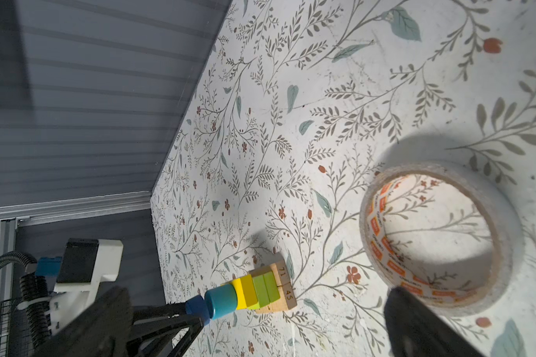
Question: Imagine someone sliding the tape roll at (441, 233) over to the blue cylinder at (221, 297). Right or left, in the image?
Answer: Left.

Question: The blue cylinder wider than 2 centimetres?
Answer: Yes.

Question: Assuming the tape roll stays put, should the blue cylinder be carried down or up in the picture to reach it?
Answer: Up.

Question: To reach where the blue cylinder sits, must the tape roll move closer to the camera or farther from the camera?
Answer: Farther.

